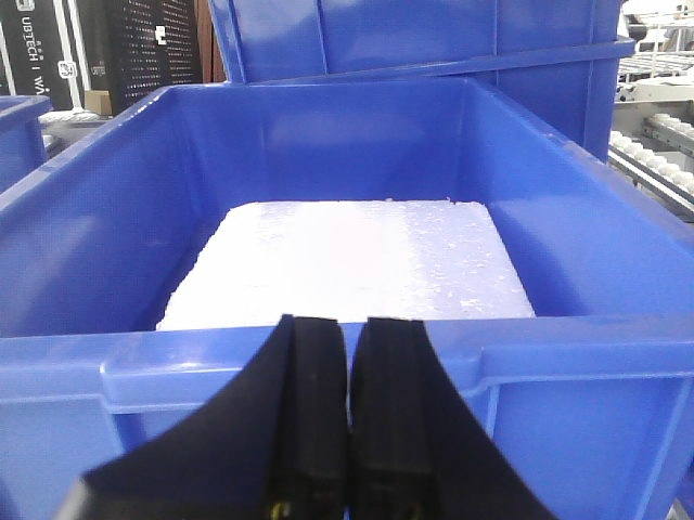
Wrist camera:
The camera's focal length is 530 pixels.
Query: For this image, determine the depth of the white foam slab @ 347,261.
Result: 408 millimeters
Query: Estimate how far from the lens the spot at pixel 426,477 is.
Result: 74 millimeters
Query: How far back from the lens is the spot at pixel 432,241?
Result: 434 millimeters
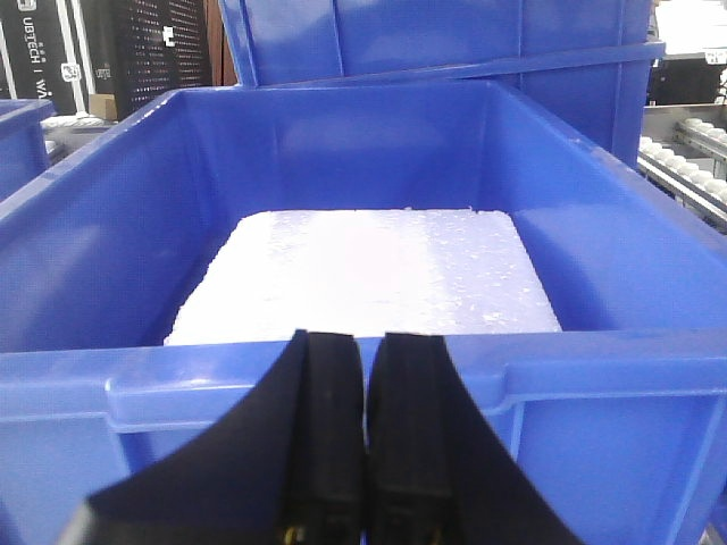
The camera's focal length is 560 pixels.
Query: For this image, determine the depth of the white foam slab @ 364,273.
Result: 406 millimeters
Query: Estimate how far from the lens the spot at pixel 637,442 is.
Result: 201 millimeters
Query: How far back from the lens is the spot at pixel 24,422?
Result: 188 millimeters
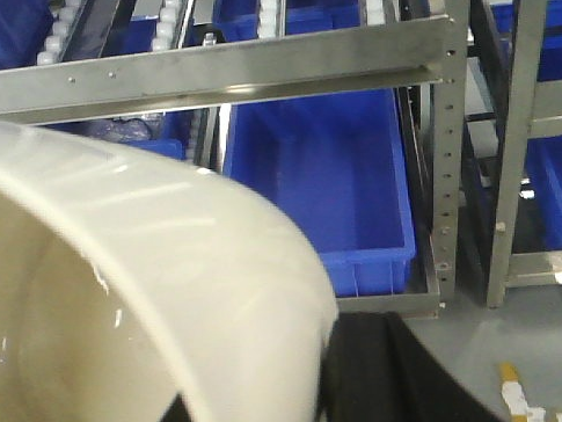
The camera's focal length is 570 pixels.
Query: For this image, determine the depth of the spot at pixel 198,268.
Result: 90 millimeters
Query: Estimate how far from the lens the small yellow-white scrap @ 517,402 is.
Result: 1087 millimeters
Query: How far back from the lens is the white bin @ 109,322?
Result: 170 millimeters
